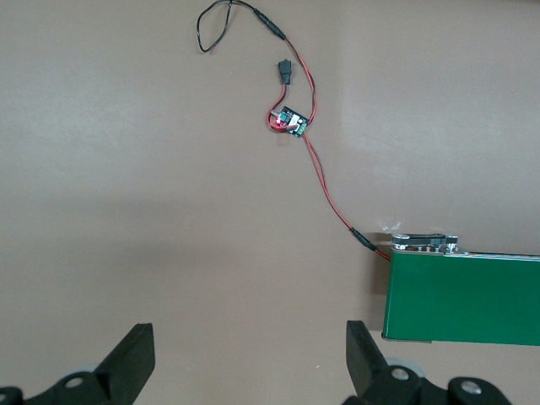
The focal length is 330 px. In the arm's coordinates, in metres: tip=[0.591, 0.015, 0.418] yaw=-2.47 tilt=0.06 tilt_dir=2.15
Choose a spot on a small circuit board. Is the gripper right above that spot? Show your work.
Small circuit board: pixel (289, 118)
Spot straight below the gripper: (268, 206)
Offset right in the image ≈ 0.041 m
Offset up in the image ≈ 0.153 m
Image right, in the arm's axes = (cos(yaw), sin(yaw)) = (cos(-2.47), sin(-2.47)) = (-0.783, -0.622)
Image up, in the arm's axes = (-sin(yaw), cos(yaw)) = (0.622, -0.783)
Move = offset right × image right + offset up × image up = 0.041 × (-0.783, -0.622) + 0.153 × (0.622, -0.783) = (0.063, -0.145) m
Target = tip + move = (0.591, 0.015) + (0.063, -0.145) = (0.654, -0.130) m
Length of the move = √(0.063² + (-0.145)²) = 0.158 m
Lined up (within 0.02 m)? 0.158 ≥ 0.02, so no
